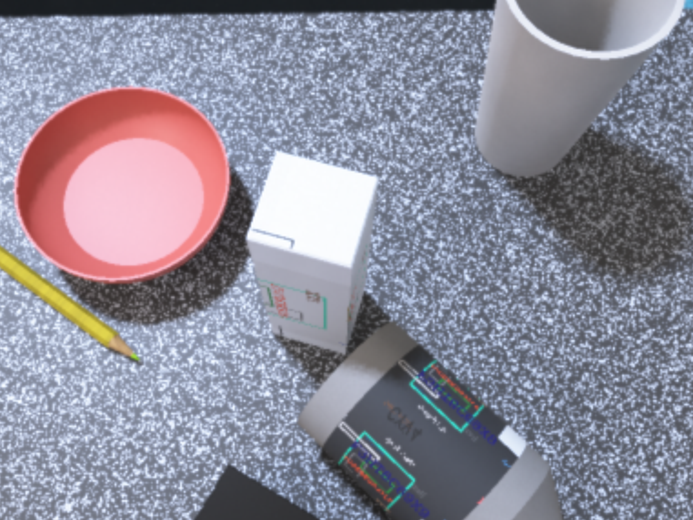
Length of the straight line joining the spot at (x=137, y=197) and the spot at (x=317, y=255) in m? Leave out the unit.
0.164
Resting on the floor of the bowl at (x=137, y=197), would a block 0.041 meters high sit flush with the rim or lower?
No.
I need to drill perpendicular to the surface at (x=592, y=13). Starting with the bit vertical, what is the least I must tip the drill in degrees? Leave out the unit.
85
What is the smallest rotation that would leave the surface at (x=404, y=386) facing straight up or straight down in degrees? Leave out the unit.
13
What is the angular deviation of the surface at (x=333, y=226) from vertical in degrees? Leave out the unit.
90
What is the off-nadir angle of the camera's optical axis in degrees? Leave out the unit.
21
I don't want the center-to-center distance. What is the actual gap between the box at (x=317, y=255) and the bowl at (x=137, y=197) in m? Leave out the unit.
0.037
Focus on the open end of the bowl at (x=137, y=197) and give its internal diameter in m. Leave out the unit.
0.099
